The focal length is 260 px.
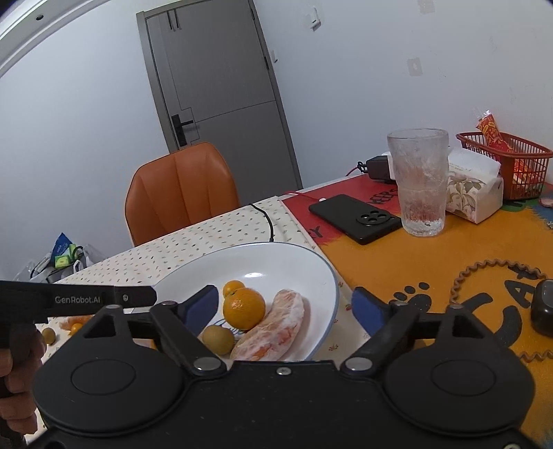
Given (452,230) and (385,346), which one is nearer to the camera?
(385,346)

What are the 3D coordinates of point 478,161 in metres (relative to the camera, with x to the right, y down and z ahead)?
(0.280, -0.095, 0.284)

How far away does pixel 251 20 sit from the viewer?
148.1 centimetres

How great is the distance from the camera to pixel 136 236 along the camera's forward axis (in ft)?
2.954

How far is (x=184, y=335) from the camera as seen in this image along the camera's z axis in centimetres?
6.9

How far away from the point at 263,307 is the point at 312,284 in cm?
4.9

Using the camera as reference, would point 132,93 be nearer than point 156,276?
No

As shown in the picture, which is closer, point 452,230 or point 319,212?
point 452,230

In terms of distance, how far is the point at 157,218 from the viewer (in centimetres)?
96.3

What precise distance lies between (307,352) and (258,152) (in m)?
1.851

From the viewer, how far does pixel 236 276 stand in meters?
0.289

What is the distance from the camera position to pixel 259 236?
409 mm

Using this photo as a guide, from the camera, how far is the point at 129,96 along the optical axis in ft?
4.735

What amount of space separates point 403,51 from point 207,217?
921 millimetres

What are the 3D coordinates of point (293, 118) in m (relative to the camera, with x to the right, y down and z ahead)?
(0.063, -0.761, 1.697)

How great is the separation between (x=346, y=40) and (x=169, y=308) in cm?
106.2

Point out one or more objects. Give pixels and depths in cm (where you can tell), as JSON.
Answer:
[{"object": "kumquat", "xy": [233, 287]}, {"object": "peeled citrus", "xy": [277, 328], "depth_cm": 18.5}, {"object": "red basket", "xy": [512, 162]}, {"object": "tissue box", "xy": [474, 193], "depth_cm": 26.4}, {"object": "bead bracelet", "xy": [501, 297]}, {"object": "brown-green fruit", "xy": [218, 338], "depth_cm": 19.3}]

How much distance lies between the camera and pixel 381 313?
0.099 meters
